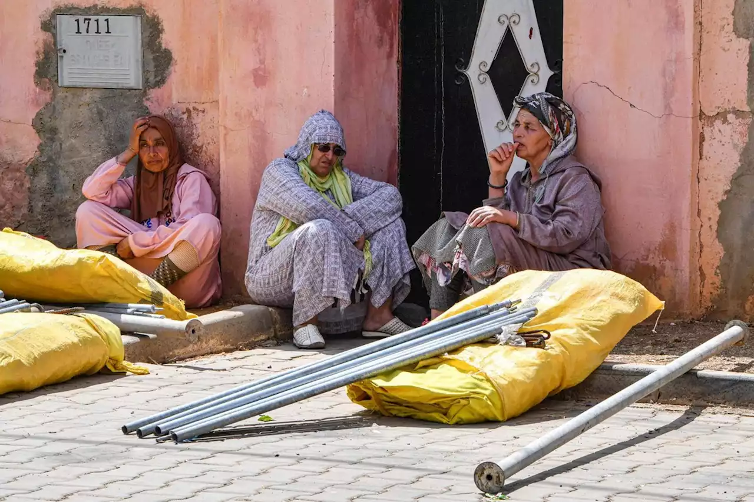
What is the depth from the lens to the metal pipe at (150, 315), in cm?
1256.2
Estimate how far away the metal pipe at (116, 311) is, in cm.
1257.8
